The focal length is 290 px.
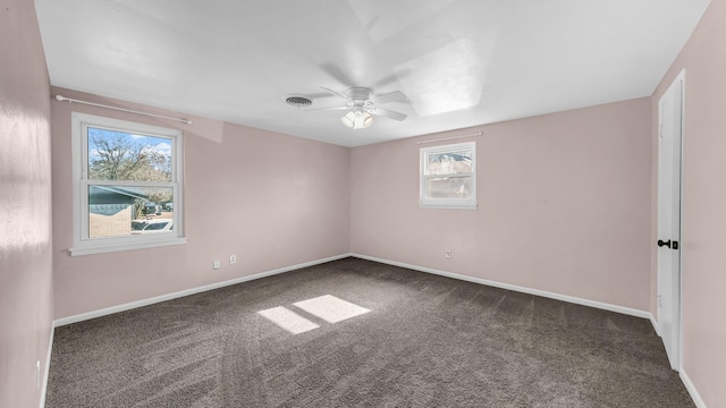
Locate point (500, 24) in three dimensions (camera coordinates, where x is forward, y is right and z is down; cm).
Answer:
(178, 84, -110)

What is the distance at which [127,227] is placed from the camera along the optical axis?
330 centimetres

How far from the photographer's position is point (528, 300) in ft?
11.4

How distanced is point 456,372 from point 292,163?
12.6 feet

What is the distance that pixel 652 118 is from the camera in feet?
9.58

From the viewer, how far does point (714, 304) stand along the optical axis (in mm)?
1548

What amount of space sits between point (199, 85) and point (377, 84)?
169 centimetres

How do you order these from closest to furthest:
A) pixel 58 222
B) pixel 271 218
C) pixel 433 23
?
pixel 433 23 < pixel 58 222 < pixel 271 218

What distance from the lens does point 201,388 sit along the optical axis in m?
1.94

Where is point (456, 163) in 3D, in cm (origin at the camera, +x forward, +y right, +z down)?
(454, 146, -63)

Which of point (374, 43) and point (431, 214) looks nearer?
point (374, 43)

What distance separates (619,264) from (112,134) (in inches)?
225

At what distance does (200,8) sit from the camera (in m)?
1.65

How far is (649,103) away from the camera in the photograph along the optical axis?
2969 mm

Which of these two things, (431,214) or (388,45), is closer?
(388,45)

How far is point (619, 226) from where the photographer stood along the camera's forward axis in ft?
10.3

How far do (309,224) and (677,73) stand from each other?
4.69 meters

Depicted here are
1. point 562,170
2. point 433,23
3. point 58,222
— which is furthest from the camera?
point 562,170

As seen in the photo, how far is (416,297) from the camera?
3.66 metres

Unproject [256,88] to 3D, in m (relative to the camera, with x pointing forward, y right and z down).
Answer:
(2.84, -1.03, -1.12)

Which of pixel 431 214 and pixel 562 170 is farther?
pixel 431 214

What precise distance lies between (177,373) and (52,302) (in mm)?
1690

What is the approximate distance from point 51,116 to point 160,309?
7.09 feet
